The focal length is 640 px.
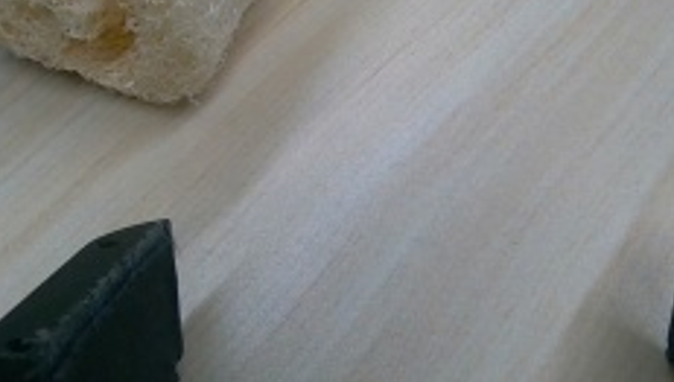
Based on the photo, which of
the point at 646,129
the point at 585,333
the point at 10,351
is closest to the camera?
the point at 10,351

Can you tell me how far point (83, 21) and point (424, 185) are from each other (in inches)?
2.57

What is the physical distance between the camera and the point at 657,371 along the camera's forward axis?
9.9 centimetres

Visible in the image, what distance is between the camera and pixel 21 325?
0.217 ft

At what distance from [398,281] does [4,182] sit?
0.252 feet

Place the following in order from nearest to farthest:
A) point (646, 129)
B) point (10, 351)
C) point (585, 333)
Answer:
point (10, 351) → point (585, 333) → point (646, 129)

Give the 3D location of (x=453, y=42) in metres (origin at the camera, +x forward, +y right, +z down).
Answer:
(0.137, 0.025, -0.032)

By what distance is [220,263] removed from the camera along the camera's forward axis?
113 mm

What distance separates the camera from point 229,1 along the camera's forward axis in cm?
10.9

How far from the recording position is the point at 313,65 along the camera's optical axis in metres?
0.14

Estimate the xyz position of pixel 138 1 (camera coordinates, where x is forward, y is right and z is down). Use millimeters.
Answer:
(99, -30, -29)

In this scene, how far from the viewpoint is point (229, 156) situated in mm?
124

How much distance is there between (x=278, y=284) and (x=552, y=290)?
0.05 meters

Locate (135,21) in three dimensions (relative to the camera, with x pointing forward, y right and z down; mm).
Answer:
(103, -32, -27)

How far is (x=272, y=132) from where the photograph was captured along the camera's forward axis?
0.416 ft

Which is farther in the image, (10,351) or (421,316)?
(421,316)

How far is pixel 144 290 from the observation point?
0.263ft

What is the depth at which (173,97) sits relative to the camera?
122 millimetres

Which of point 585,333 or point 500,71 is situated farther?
point 500,71

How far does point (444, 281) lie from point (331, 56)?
0.182ft

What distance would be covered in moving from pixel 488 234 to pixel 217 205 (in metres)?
0.05

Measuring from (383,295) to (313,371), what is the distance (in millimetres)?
17

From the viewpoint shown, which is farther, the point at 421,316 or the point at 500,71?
the point at 500,71
